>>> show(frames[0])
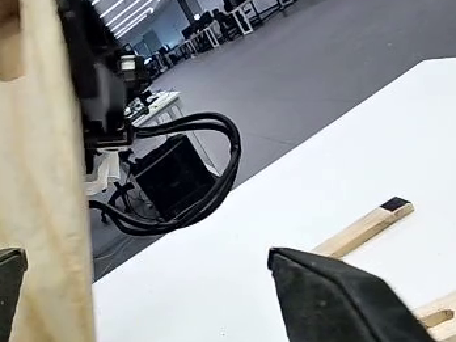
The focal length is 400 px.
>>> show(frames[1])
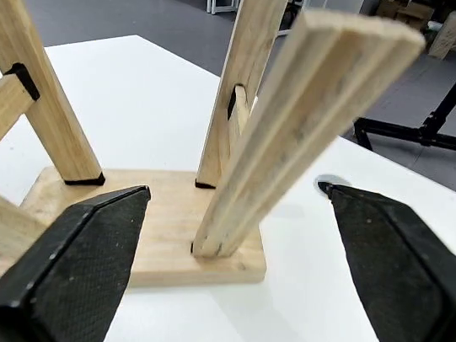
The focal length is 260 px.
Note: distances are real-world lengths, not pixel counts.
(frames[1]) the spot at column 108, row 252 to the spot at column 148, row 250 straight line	17.6 centimeters.
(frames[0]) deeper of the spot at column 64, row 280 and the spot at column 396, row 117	The spot at column 396, row 117.
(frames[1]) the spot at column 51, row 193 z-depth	27.5 centimeters.
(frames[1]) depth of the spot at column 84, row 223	6.5 centimeters.
